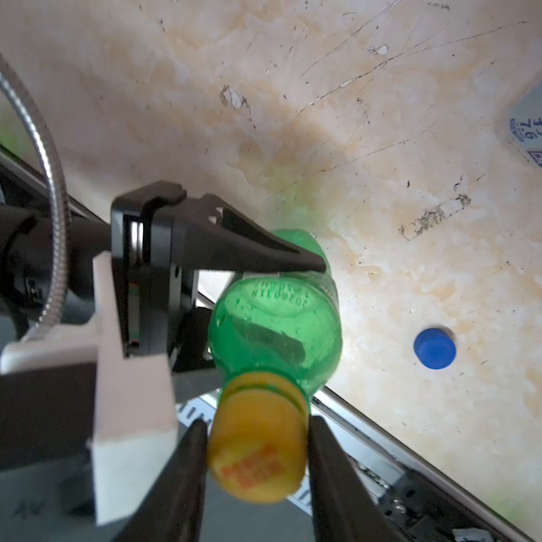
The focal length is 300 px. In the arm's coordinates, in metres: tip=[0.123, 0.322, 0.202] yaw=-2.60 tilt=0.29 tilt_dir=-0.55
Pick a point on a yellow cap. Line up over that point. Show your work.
Yellow cap: pixel (258, 470)
Spot straight below the gripper: (259, 439)
Offset right in the image ≈ 0.002 m
Offset up in the image ≈ 0.003 m
Image right, in the arm's axes = (cos(yaw), sin(yaw)) = (cos(-2.60), sin(-2.60)) = (-0.857, -0.516)
Image up, in the arm's axes = (-sin(yaw), cos(yaw)) = (0.516, -0.857)
Move = offset right × image right + offset up × image up = 0.002 × (-0.857, -0.516) + 0.003 × (0.516, -0.857) = (0.000, -0.004) m
New position = tip + move = (0.123, 0.322) + (0.000, -0.004) = (0.123, 0.318) m
Length of the move = √(0.000² + (-0.004)²) = 0.004 m
Lined up before moving (within 0.02 m)? 0.004 < 0.02, so yes
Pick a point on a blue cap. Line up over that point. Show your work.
Blue cap: pixel (435, 348)
Spot straight below the gripper: (259, 439)
Offset right in the image ≈ 0.131 m
Offset up in the image ≈ -0.051 m (measured parallel to the ground, though from here the point appears above the landing spot)
Image right, in the arm's axes = (cos(yaw), sin(yaw)) = (cos(-2.60), sin(-2.60)) = (-0.857, -0.516)
Image up, in the arm's axes = (-sin(yaw), cos(yaw)) = (0.516, -0.857)
Move = offset right × image right + offset up × image up = 0.131 × (-0.857, -0.516) + (-0.051) × (0.516, -0.857) = (-0.139, -0.024) m
New position = tip + move = (0.123, 0.322) + (-0.139, -0.024) = (-0.016, 0.298) m
Length of the move = √((-0.139)² + (-0.024)²) = 0.141 m
Lined up before moving (within 0.02 m)? 0.141 ≥ 0.02, so no
